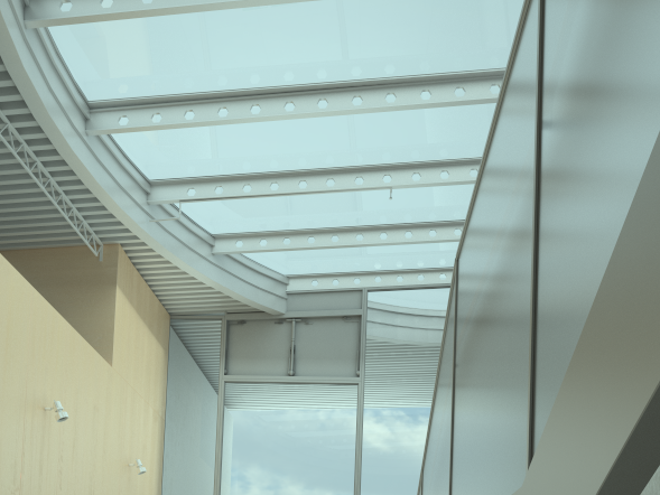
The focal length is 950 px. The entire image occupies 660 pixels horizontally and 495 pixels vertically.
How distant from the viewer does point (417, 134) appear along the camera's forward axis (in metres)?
10.3

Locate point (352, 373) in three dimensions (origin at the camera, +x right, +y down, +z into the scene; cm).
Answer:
(33, 173, 1370)

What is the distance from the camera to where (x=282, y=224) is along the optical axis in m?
12.3

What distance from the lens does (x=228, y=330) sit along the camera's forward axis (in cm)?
1399

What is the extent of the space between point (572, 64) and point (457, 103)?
25.4ft

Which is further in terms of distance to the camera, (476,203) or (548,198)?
(476,203)

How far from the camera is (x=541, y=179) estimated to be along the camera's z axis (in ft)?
6.00

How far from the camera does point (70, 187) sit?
385 inches

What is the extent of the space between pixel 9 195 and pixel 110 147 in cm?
115

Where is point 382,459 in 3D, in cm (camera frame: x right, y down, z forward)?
(76, 286, 1318)

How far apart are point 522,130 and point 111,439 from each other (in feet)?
30.1

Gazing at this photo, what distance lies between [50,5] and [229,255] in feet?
18.2

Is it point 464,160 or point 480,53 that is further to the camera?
point 464,160

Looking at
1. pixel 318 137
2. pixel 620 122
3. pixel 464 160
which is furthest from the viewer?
pixel 464 160

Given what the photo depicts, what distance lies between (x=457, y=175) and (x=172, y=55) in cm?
354

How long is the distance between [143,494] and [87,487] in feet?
8.45

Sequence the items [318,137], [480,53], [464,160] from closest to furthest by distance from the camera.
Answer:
[480,53] → [318,137] → [464,160]

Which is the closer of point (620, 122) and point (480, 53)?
point (620, 122)

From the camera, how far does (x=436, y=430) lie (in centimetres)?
395

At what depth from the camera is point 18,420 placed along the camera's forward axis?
303 inches

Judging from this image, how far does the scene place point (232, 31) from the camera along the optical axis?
27.7 feet

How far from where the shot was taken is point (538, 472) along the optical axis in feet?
4.91

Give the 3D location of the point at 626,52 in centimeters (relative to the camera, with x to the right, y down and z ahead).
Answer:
(35, -22, 129)
